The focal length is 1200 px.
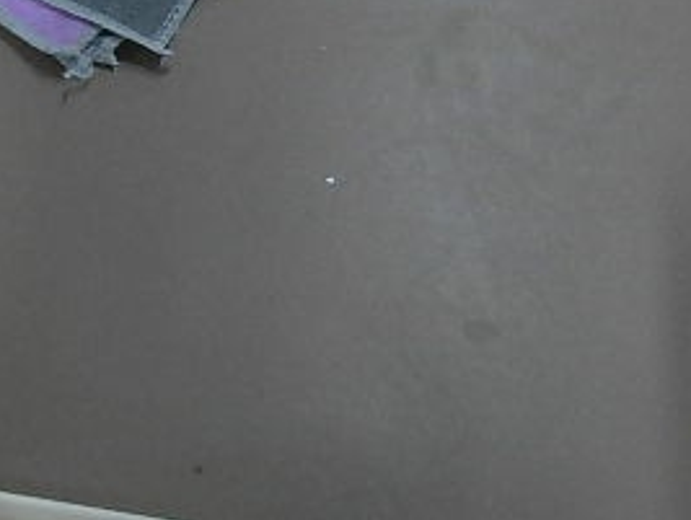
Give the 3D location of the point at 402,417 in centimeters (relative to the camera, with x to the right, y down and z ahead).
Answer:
(2.0, 5.6, 42.0)

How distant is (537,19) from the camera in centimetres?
49.7

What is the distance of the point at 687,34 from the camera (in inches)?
19.58

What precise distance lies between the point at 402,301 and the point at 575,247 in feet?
0.23

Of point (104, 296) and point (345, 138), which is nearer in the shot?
point (104, 296)

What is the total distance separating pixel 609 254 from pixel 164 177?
17.0cm

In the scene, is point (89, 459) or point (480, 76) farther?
point (480, 76)

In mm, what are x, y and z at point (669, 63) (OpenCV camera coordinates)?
(129, -79, 491)

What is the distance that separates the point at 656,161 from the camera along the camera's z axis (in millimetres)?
471

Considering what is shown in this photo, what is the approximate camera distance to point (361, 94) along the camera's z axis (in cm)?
47.7

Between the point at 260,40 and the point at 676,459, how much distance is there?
0.23 m

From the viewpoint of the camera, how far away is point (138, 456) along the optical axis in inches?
16.05

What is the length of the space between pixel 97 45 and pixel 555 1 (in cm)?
18.7

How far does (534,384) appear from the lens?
0.43 metres

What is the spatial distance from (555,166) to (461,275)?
0.197 ft

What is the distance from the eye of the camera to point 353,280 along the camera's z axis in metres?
0.44

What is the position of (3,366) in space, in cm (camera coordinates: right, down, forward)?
(-12.1, 3.8, 41.9)

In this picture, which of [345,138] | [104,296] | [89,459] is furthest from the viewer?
[345,138]

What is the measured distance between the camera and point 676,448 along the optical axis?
421 mm

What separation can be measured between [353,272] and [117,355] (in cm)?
9.1

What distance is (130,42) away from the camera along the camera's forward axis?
481mm

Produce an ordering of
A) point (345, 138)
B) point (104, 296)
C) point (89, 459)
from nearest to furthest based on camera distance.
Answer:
point (89, 459)
point (104, 296)
point (345, 138)

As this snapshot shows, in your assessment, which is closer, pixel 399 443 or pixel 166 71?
pixel 399 443
